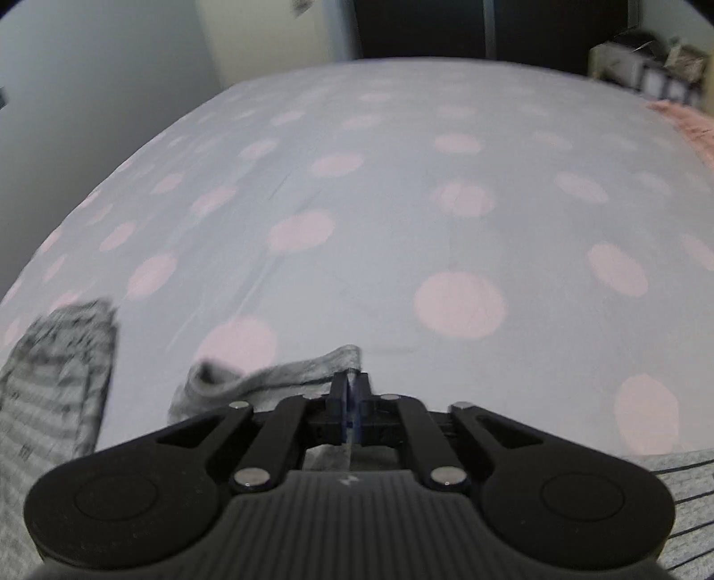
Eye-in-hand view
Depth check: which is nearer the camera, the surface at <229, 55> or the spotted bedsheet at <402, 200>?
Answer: The spotted bedsheet at <402, 200>.
